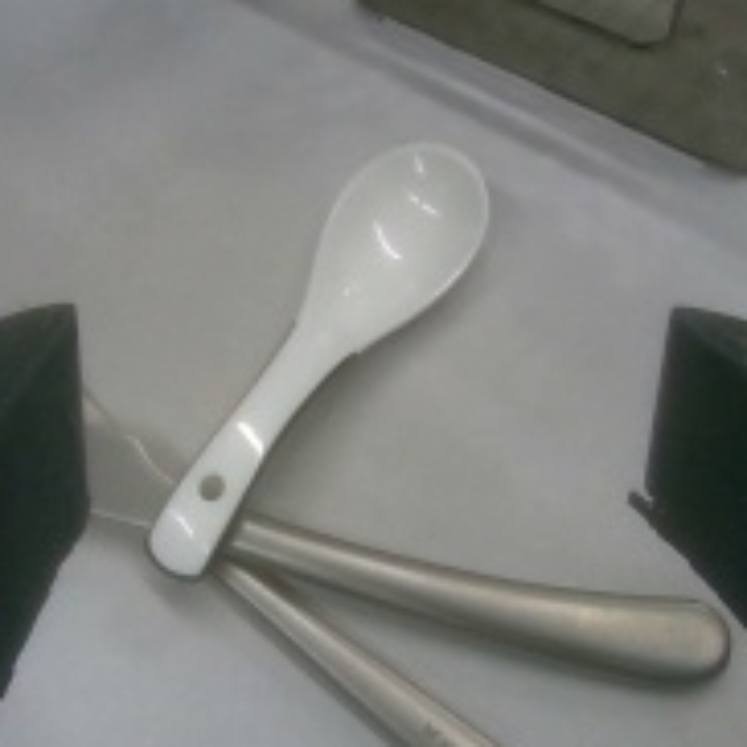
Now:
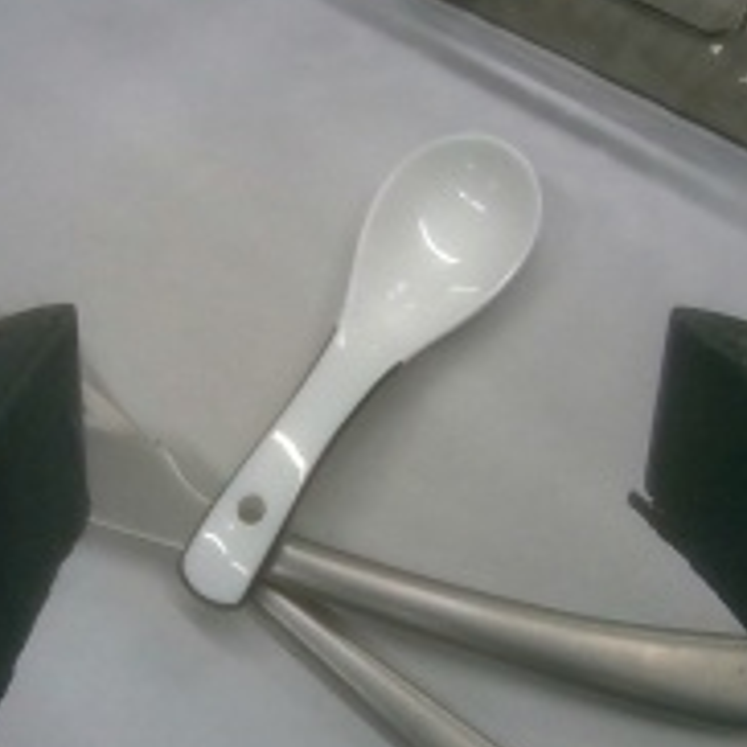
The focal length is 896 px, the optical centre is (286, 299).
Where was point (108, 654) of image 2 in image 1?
[80, 628]
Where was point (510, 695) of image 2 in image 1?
[456, 659]
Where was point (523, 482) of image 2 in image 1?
[472, 463]
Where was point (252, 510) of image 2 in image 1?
[212, 489]
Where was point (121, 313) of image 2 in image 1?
[99, 317]
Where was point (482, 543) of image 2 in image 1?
[432, 520]
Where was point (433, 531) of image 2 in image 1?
[386, 510]
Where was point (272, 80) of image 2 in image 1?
[244, 101]
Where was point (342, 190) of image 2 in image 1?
[307, 200]
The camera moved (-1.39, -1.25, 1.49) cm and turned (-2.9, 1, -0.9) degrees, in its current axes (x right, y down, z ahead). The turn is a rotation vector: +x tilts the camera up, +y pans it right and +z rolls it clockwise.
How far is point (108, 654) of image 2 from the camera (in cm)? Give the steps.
In image 1: (80, 628)
Lens distortion: small
With the camera's turn undone = (80, 628) rotated by (2.9, -1, 0.9) degrees = (62, 575)
Parallax in y = 575 − 654 = -79 px
Pixels from centre = 575 − 299 = 276 px
Depth = (focal length × move down − pixels from centre × move ahead) / parallax = (896 × (-1.25) − 276 × 1.49) / (-79) = (-1120 − 411.24) / (-79) = -1531.24 / (-79) = 19.4 cm
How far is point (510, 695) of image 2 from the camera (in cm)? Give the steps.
In image 1: (456, 659)
Lens distortion: small
With the camera's turn undone = (456, 659) rotated by (2.9, -1, 0.9) degrees = (432, 609)
Parallax in y = 609 − 695 = -86 px
Pixels from centre = 609 − 299 = 310 px
Depth = (focal length × move down − pixels from centre × move ahead) / parallax = (896 × (-1.25) − 310 × 1.49) / (-86) = (-1120 − 461.9) / (-86) = -1581.9 / (-86) = 18.4 cm
